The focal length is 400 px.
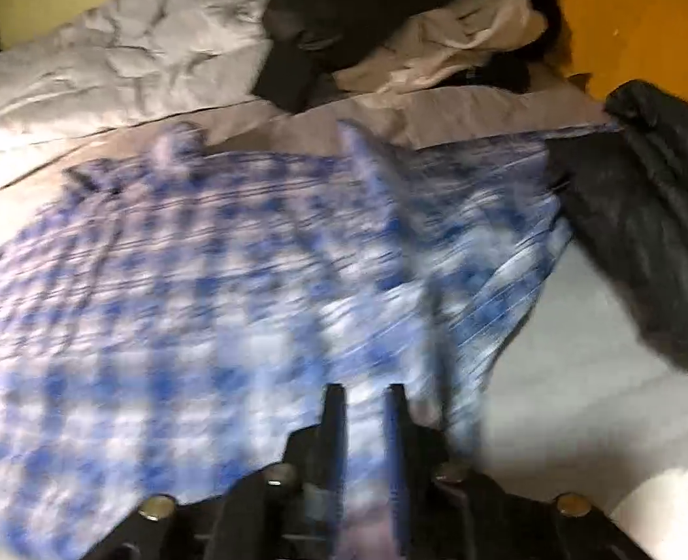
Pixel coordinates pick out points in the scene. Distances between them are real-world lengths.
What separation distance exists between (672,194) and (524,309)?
0.346ft

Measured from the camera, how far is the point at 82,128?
53.1 centimetres

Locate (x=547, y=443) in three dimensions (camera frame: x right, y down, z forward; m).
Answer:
(0.092, 0.074, 0.155)

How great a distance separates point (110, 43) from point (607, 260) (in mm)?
968

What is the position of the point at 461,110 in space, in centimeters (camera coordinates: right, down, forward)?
(13.5, -19.9, 42.5)

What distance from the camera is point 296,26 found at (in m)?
0.417

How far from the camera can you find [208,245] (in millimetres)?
296

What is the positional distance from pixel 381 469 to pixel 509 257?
145mm

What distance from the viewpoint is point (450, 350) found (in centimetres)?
18.5

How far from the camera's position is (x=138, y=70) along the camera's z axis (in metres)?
0.626

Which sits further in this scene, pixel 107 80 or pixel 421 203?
pixel 107 80

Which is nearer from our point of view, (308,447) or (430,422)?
(308,447)

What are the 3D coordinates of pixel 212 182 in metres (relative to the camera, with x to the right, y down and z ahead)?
(-0.127, -0.093, 0.365)

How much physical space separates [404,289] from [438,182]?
133mm

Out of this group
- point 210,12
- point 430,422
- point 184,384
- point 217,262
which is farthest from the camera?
point 210,12

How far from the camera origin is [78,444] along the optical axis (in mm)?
178

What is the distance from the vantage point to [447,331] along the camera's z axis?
19.4 cm

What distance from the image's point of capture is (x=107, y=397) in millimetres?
197

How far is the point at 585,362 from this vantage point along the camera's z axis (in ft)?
0.584

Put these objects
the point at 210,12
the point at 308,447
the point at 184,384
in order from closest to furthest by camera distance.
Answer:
the point at 308,447 < the point at 184,384 < the point at 210,12

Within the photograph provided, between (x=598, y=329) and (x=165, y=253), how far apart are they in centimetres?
30.3

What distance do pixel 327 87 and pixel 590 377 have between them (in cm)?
45.4

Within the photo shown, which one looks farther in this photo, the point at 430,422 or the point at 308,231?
the point at 308,231
